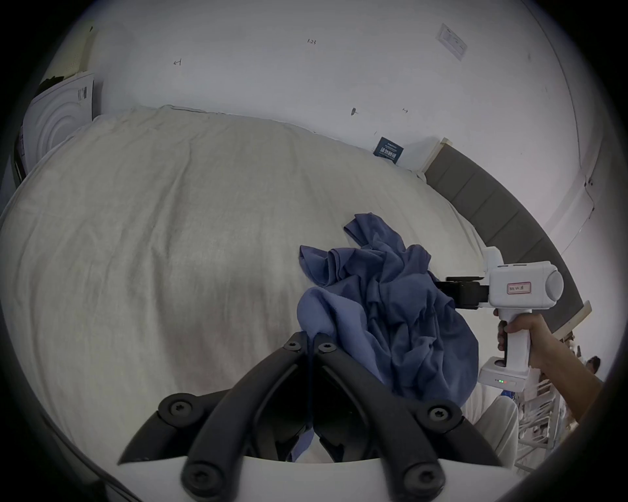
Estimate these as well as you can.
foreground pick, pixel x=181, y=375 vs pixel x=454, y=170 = Pixel x=181, y=375.
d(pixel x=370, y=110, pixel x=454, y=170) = 56.4 cm.
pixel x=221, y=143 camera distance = 37.4 cm.
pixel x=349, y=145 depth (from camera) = 83.1 cm.
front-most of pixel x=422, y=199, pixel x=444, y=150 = Pixel x=422, y=199.
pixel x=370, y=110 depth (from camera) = 78.9 cm.
